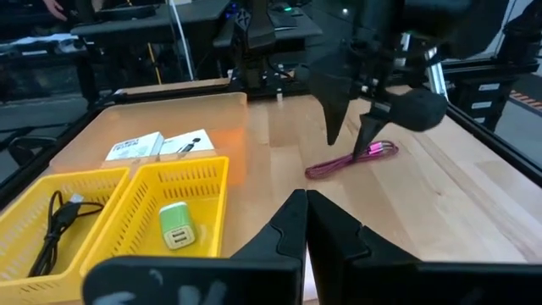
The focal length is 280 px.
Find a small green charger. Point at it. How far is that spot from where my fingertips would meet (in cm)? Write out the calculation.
Where the fingertips would meet: at (299, 203), depth ≈ 11.0 cm
Small green charger: at (175, 219), depth ≈ 28.6 cm
Ahead = object depth - fingertip depth = 28.6 - 11.0 = 17.6 cm
Right of the fingertips ≈ -11.2 cm
Down from the fingertips ≈ 4.8 cm
Straight-line distance = sqrt(ahead^2 + right^2 + down^2) = sqrt(17.6^2 + (-11.2)^2 + 4.8^2) = 21.4 cm
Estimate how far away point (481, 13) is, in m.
0.22
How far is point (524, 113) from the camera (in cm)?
194.6
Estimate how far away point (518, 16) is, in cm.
57.9
